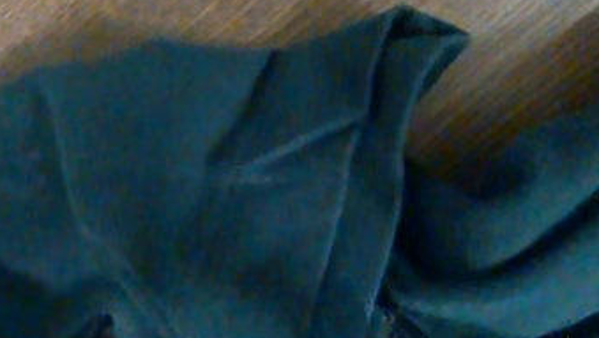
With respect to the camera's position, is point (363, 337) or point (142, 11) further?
point (142, 11)

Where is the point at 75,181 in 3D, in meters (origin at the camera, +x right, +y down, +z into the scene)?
(-0.046, 0.003, 0.115)

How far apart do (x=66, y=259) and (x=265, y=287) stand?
0.168 feet

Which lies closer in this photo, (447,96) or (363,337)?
(363,337)

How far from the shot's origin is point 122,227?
0.113m

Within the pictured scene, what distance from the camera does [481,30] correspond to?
0.128 meters

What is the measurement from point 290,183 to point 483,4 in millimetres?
59

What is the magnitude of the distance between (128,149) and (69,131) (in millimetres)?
13

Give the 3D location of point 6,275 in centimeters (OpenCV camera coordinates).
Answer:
(-6.8, 2.5, 12.9)

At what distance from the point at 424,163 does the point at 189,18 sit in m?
0.063

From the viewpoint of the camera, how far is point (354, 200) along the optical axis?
0.111 m

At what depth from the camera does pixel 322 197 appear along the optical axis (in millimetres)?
111

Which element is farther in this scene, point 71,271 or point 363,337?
point 71,271

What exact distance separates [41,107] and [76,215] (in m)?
0.027

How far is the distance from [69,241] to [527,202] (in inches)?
3.78

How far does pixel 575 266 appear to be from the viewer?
0.110 m

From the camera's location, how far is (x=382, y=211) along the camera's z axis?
4.34 inches

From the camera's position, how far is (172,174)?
0.378ft

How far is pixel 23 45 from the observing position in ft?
0.433

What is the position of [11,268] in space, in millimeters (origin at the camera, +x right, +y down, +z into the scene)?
(-67, 23, 130)

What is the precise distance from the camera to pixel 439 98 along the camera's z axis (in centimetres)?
13.1
